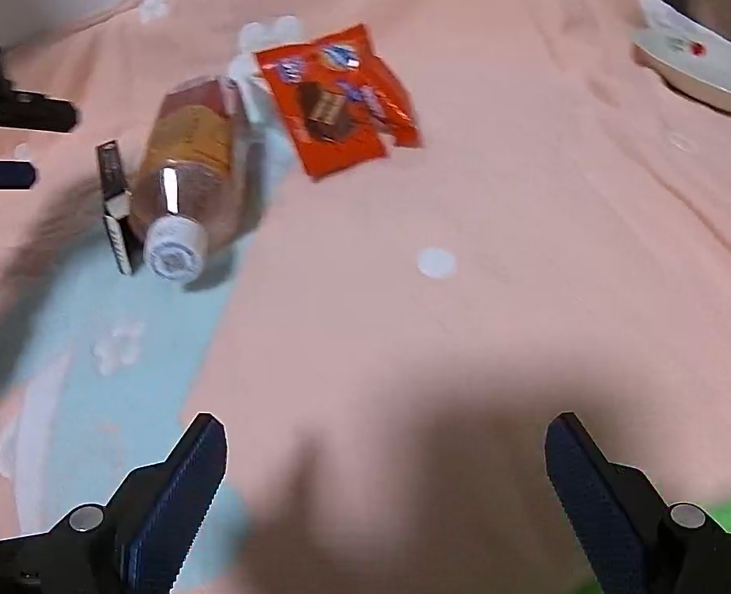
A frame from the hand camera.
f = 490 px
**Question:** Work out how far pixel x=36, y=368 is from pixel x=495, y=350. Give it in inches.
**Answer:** Roughly 9.6 in in a straight line.

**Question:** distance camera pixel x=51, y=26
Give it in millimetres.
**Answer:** Close to 389 mm.

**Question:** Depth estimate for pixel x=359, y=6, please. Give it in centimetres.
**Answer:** The depth is 42.1 cm.

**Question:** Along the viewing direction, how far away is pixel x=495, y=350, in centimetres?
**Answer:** Roughly 19.3 cm.

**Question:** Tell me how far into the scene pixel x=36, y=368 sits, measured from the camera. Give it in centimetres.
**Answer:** That's 23.1 cm.

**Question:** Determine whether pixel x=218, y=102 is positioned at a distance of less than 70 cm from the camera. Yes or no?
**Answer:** Yes

